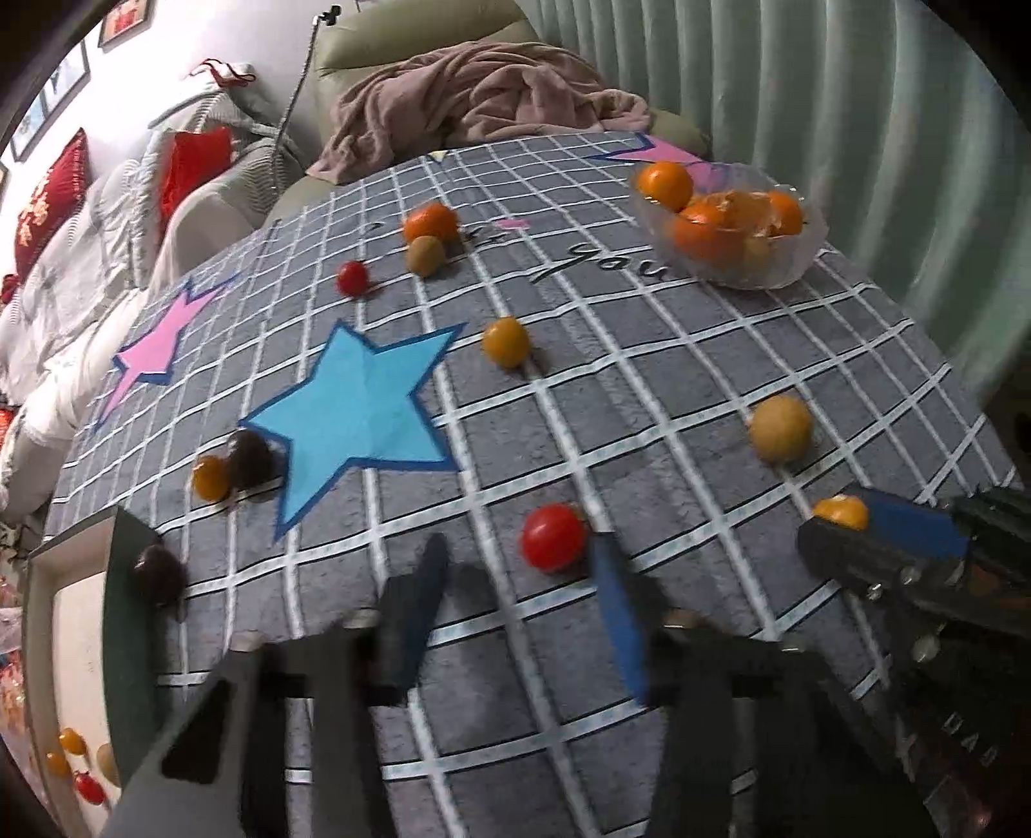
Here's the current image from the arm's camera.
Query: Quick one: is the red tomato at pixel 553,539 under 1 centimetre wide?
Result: nope
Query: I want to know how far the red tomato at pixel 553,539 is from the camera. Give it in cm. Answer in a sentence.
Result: The red tomato at pixel 553,539 lies at roughly 11.6 centimetres from the camera.
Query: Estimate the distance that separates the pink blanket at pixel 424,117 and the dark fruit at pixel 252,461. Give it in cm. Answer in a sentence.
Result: The distance of the pink blanket at pixel 424,117 from the dark fruit at pixel 252,461 is about 79.9 centimetres.
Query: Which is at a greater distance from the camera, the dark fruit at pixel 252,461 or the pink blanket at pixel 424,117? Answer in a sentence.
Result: Of the dark fruit at pixel 252,461 and the pink blanket at pixel 424,117, the more remote from the camera is the pink blanket.
